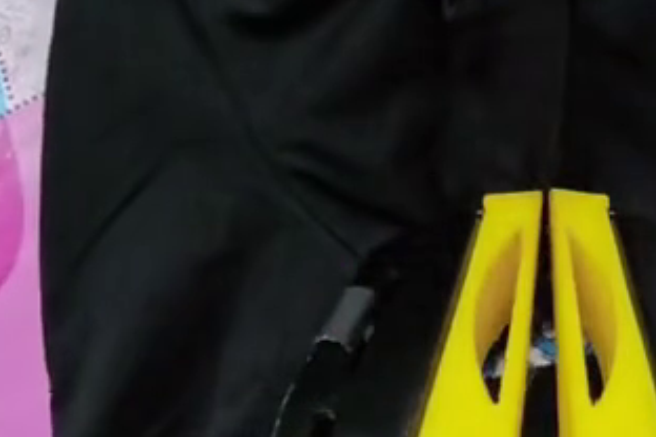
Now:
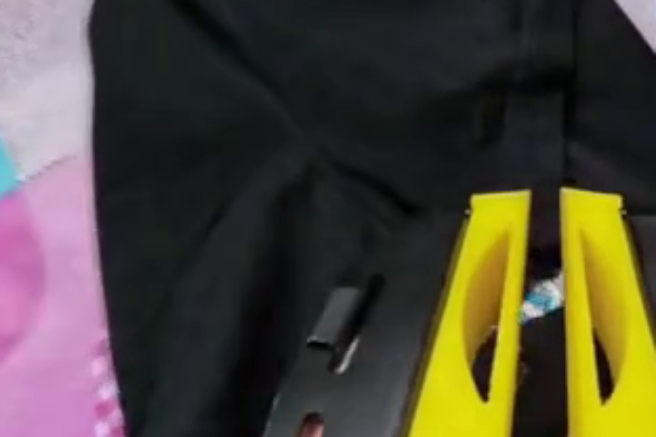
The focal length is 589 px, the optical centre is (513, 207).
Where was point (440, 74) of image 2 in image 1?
[507, 48]
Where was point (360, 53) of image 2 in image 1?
[414, 3]
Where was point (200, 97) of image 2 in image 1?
[208, 38]
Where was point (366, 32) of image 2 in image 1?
out of view
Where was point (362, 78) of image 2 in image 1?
[408, 39]
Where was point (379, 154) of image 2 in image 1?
[408, 146]
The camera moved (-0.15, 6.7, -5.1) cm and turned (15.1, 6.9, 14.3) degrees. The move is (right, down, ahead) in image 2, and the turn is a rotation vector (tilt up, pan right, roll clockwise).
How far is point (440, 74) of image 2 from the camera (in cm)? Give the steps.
In image 1: (507, 48)
Lens distortion: small
With the camera's turn undone = (507, 48) rotated by (-15.1, -6.9, -14.3) degrees = (418, 220)
Shift in y = 220 - 74 = 146 px
Pixels from centre = 220 - 207 = 13 px
Depth = (focal length * move down - pixels from centre * move ahead) / shift = (589 * 6.7 - 13 * (-5.1)) / 146 = (3946.3 - (-66.3)) / 146 = 4012.6 / 146 = 27.5 cm
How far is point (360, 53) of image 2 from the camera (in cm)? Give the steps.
In image 1: (414, 3)
Lens distortion: too large to triangulate
Depth ~ 26.7 cm
